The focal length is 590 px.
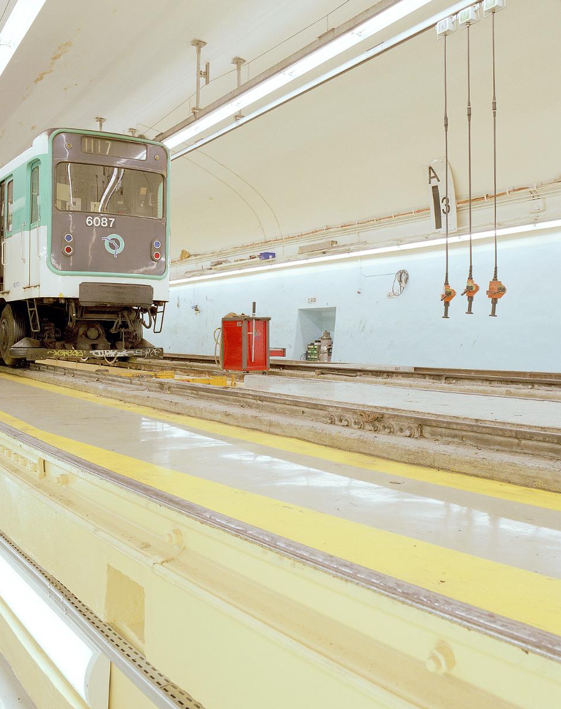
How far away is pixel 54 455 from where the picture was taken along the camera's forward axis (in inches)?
90.7

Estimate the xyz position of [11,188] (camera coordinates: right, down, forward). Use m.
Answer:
(-3.44, -2.13, 7.32)

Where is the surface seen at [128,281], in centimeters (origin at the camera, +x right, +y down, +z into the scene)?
(-185, -89, 706)

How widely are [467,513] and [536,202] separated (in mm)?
8159

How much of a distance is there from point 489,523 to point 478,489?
43 centimetres

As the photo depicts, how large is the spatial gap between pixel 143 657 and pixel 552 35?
7.83 meters

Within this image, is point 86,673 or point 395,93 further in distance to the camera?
point 395,93

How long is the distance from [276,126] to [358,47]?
2213 mm

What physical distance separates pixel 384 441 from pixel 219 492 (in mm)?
1043

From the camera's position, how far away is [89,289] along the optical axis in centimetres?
672

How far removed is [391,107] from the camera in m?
8.80

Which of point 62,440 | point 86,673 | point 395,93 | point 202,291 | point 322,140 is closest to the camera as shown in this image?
point 86,673

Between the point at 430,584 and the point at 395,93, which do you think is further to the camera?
the point at 395,93

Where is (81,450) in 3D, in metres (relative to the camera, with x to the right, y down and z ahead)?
(-0.91, 0.44, 2.68)

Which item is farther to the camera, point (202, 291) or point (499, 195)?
point (202, 291)

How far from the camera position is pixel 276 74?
6111 mm

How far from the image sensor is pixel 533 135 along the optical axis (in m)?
8.34

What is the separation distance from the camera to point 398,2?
472cm

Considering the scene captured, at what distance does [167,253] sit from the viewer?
24.6 ft

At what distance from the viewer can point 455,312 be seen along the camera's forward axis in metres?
10.2

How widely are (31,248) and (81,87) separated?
4292 mm

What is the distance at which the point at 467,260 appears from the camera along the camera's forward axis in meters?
10.2

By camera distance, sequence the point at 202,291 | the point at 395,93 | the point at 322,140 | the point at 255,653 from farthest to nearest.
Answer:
the point at 202,291, the point at 322,140, the point at 395,93, the point at 255,653
